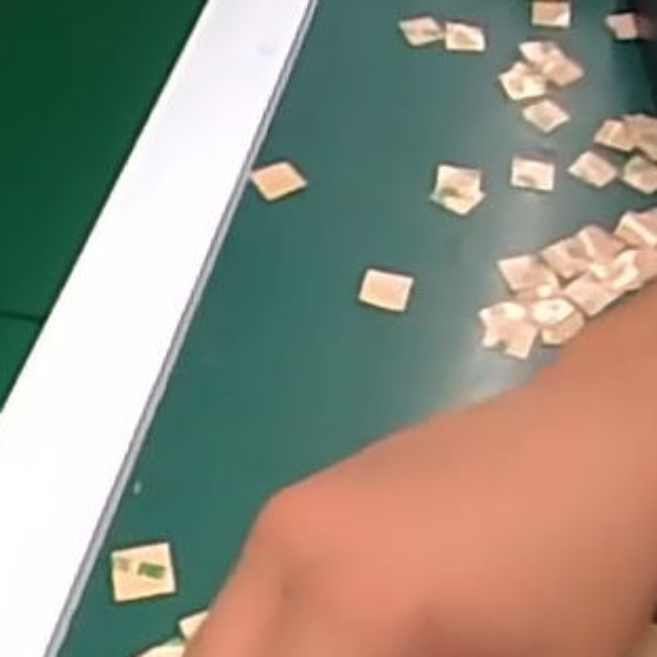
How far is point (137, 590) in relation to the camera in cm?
35.5

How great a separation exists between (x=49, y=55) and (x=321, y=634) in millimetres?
647

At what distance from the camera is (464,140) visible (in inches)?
19.38

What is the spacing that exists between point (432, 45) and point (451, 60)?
11 mm

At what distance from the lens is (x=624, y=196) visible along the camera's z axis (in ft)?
1.561

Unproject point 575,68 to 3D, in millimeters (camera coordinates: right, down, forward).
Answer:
(99, -105, 521)

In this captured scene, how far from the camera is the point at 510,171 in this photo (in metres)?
0.481

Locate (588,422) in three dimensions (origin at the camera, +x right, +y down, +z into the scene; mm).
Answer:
(60, 22, 302)

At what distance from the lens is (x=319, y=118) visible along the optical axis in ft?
1.594

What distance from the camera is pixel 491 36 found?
53.2 cm

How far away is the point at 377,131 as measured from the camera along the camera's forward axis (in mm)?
488

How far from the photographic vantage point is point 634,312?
329 millimetres

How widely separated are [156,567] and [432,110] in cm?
22.2

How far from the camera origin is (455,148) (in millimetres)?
490

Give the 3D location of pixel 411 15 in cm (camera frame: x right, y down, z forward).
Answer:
(3.4, -12.8, 53.8)
